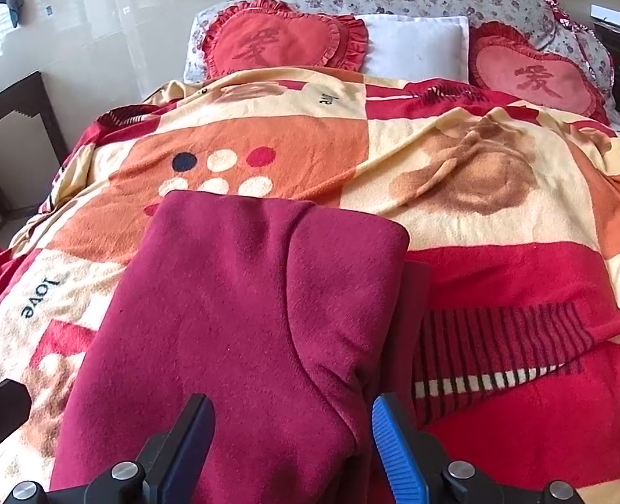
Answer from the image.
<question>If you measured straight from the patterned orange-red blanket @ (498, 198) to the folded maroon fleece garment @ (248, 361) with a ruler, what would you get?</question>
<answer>27.7 centimeters</answer>
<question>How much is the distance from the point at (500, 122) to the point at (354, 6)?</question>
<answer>67.8 centimeters</answer>
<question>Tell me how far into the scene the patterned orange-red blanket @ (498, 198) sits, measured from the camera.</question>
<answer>31.0 centimeters</answer>
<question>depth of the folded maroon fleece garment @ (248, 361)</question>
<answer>16.9 centimeters</answer>
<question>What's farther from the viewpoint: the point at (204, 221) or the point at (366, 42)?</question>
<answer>the point at (366, 42)</answer>
